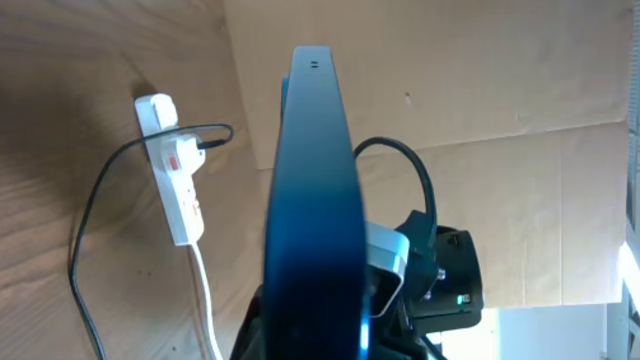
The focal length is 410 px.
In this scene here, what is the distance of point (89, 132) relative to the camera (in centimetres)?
42.9

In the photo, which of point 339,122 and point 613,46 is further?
point 613,46

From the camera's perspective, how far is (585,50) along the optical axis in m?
0.793

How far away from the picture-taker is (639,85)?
307.0cm

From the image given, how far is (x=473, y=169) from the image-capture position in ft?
2.911

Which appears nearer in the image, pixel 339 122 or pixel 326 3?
pixel 339 122

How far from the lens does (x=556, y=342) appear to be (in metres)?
3.722

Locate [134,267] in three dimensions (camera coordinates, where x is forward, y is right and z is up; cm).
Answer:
(47.0, -21.8, -10.3)

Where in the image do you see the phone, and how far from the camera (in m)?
[314,224], 0.058 m

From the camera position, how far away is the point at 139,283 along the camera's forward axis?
0.474m

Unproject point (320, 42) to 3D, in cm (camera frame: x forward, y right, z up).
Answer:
(86.9, -0.1, 28.4)

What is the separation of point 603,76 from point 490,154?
0.240 metres

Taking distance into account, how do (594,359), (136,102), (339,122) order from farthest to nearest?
1. (594,359)
2. (136,102)
3. (339,122)

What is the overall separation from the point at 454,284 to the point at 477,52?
0.671m

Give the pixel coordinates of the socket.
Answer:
(177,178)

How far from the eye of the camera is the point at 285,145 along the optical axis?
0.250ft

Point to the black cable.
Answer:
(79,237)

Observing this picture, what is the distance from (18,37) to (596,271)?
42.32 inches

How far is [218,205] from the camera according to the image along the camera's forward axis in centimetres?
73.2

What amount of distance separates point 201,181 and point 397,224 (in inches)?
18.28
